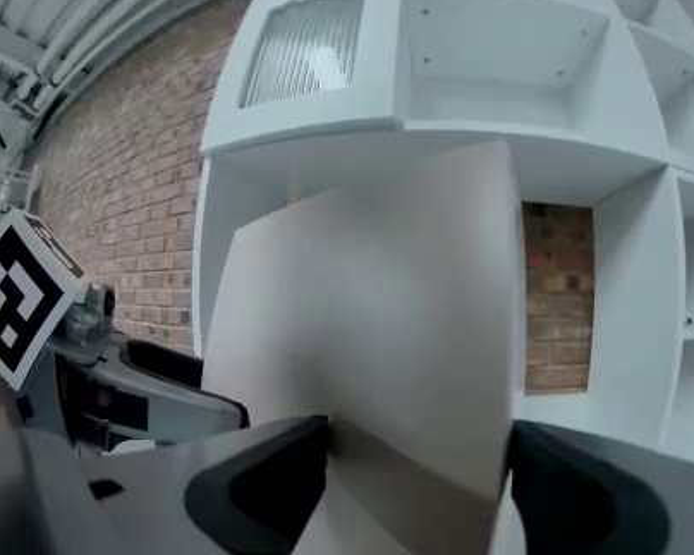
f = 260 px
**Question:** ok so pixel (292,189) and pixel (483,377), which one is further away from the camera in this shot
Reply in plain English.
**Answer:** Of pixel (292,189) and pixel (483,377), the camera is farther from pixel (292,189).

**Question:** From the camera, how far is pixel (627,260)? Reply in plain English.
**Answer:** Pixel (627,260) is at a depth of 28.2 centimetres.

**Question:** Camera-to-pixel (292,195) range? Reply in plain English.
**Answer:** The image puts pixel (292,195) at a depth of 55.9 centimetres.

